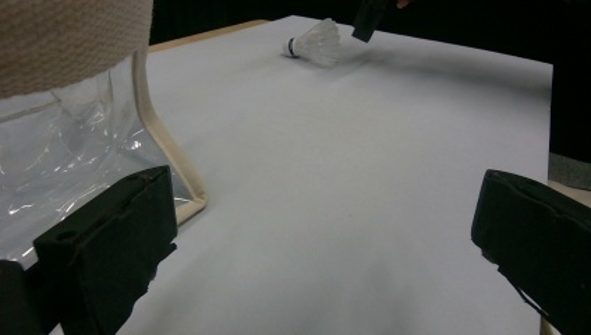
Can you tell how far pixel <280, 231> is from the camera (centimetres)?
Maybe 18.9 cm.
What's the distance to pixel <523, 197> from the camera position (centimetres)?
Around 7.2 cm.
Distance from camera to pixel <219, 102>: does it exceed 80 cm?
nope
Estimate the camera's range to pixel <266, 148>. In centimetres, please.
Pixel <266, 148> sits about 26.1 cm away.
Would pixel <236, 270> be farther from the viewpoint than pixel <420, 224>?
nope
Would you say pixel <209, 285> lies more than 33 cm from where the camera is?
nope
